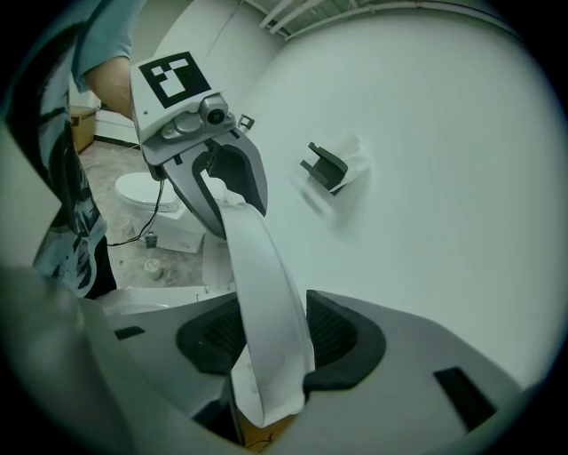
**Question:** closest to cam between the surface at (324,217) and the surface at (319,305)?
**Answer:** The surface at (319,305).

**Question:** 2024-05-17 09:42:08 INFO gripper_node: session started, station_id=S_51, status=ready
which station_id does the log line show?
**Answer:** The log line shows station_id S_51.

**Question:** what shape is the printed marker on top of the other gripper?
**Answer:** Square

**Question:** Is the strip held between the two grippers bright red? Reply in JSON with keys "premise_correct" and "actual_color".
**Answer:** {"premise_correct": false, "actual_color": "white"}

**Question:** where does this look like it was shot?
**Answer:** It looks like a bathroom with a toilet and a bare, unfinished-looking floor.

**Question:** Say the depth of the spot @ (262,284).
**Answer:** 3.1 in.

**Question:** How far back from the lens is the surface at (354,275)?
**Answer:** 14.2 in.

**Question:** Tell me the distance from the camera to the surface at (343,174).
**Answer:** 15.0 in.

